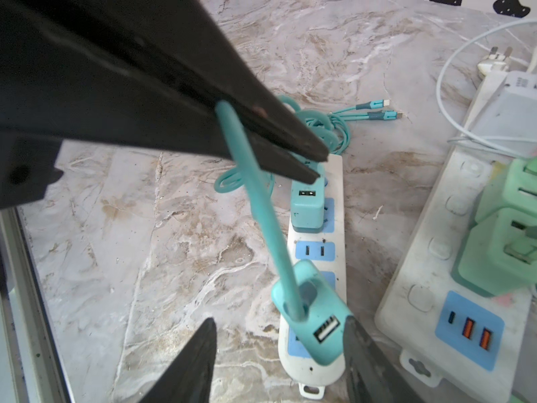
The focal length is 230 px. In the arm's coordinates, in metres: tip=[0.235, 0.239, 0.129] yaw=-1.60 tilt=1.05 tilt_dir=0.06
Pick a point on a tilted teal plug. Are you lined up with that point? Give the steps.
Tilted teal plug: pixel (328, 313)
Where the gripper would land if it went straight down: (299, 342)
Gap right in the picture ~ 0.021 m
Gap up in the picture ~ 0.007 m
Picture right, in the arm's axes = (cos(yaw), sin(yaw)) = (cos(-1.60), sin(-1.60)) = (-0.029, -1.000)
Picture up, in the arm's axes = (-sin(yaw), cos(yaw)) = (1.000, -0.029)
Move = gap right * picture right + gap up * picture up = 0.021 * (-0.029, -1.000) + 0.007 * (1.000, -0.029) = (0.006, -0.021) m
Goal = tip + move = (0.235, 0.239) + (0.006, -0.021) = (0.241, 0.218) m
Length of the move = sqrt(0.006**2 + (-0.021)**2) = 0.022 m
Lined up (within 0.02 m)? 0.022 >= 0.02, so no
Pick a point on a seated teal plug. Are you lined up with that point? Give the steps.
Seated teal plug: pixel (307, 209)
Where the gripper would land if it went straight down: (299, 342)
Gap right in the picture ~ 0.013 m
Gap up in the picture ~ 0.077 m
Picture right, in the arm's axes = (cos(yaw), sin(yaw)) = (cos(-1.60), sin(-1.60)) = (-0.029, -1.000)
Picture up, in the arm's axes = (-sin(yaw), cos(yaw)) = (1.000, -0.029)
Move = gap right * picture right + gap up * picture up = 0.013 * (-0.029, -1.000) + 0.077 * (1.000, -0.029) = (0.077, -0.015) m
Goal = tip + move = (0.235, 0.239) + (0.077, -0.015) = (0.312, 0.224) m
Length of the move = sqrt(0.077**2 + (-0.015)**2) = 0.078 m
Lined up (within 0.02 m)? 0.078 >= 0.02, so no
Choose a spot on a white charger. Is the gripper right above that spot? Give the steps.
White charger: pixel (524, 111)
Where the gripper would land if it went straight down: (299, 342)
Gap right in the picture ~ 0.187 m
Gap up in the picture ~ 0.143 m
Picture right, in the arm's axes = (cos(yaw), sin(yaw)) = (cos(-1.60), sin(-1.60)) = (-0.029, -1.000)
Picture up, in the arm's axes = (-sin(yaw), cos(yaw)) = (1.000, -0.029)
Move = gap right * picture right + gap up * picture up = 0.187 * (-0.029, -1.000) + 0.143 * (1.000, -0.029) = (0.138, -0.191) m
Goal = tip + move = (0.235, 0.239) + (0.138, -0.191) = (0.373, 0.048) m
Length of the move = sqrt(0.138**2 + (-0.191)**2) = 0.236 m
Lined up (within 0.02 m)? 0.236 >= 0.02, so no
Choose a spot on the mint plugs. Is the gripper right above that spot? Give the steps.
Mint plugs: pixel (499, 258)
Where the gripper would land if it went straight down: (299, 342)
Gap right in the picture ~ 0.119 m
Gap up in the picture ~ 0.035 m
Picture right, in the arm's axes = (cos(yaw), sin(yaw)) = (cos(-1.60), sin(-1.60)) = (-0.029, -1.000)
Picture up, in the arm's axes = (-sin(yaw), cos(yaw)) = (1.000, -0.029)
Move = gap right * picture right + gap up * picture up = 0.119 * (-0.029, -1.000) + 0.035 * (1.000, -0.029) = (0.032, -0.120) m
Goal = tip + move = (0.235, 0.239) + (0.032, -0.120) = (0.267, 0.119) m
Length of the move = sqrt(0.032**2 + (-0.120)**2) = 0.124 m
Lined up (within 0.02 m)? 0.124 >= 0.02, so no
